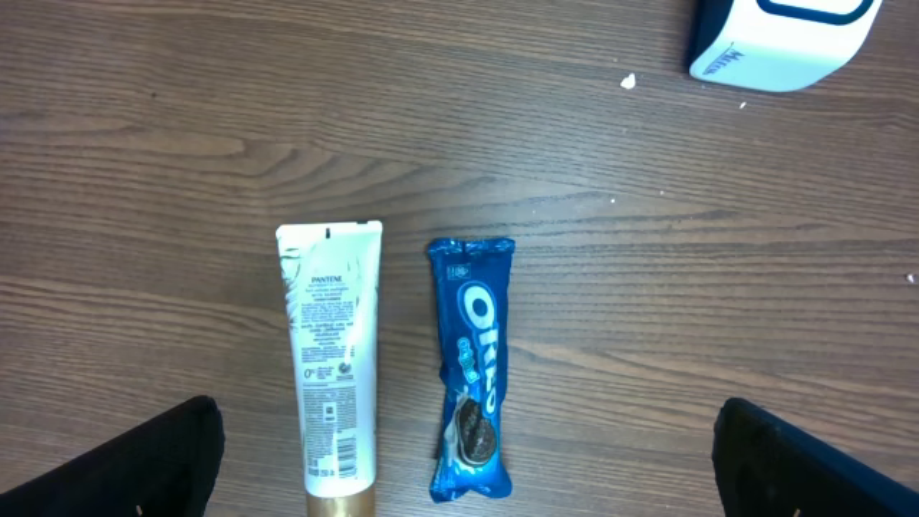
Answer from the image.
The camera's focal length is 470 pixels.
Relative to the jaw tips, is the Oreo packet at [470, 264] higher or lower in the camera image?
higher
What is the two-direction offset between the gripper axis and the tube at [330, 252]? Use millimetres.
left by 95 millimetres; down by 71 millimetres
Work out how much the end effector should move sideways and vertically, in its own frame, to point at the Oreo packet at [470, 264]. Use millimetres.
right by 5 millimetres; down by 75 millimetres
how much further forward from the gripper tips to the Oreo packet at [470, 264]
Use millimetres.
222 millimetres
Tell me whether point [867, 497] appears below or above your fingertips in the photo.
below
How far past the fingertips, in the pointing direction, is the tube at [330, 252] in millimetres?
235 millimetres
